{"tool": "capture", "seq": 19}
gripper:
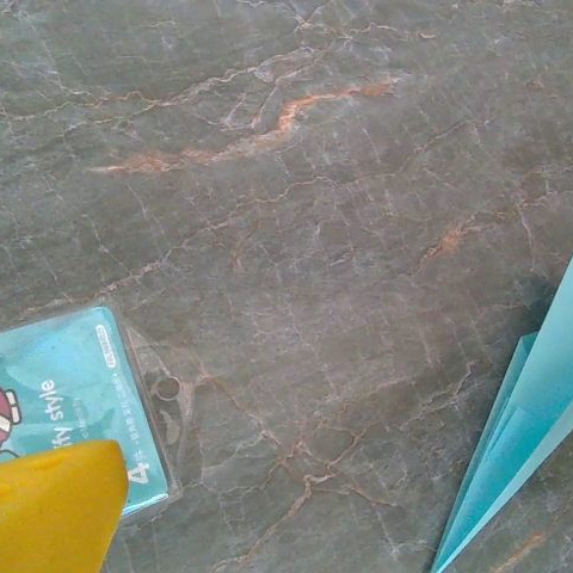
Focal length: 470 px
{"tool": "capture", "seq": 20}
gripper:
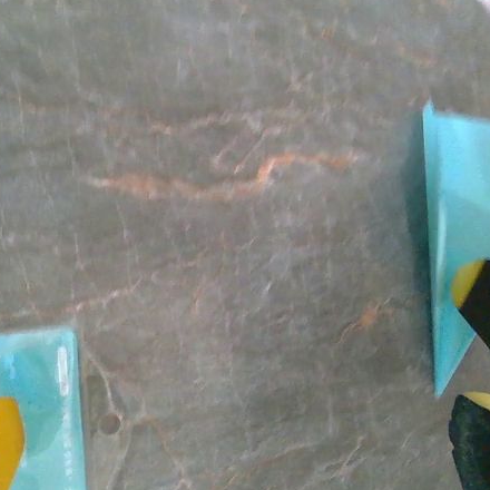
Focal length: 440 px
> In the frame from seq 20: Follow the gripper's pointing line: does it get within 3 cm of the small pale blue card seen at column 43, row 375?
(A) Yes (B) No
B
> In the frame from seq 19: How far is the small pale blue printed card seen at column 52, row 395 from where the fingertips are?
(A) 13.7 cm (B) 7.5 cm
A
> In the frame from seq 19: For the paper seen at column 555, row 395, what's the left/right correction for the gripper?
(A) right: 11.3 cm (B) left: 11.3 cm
A
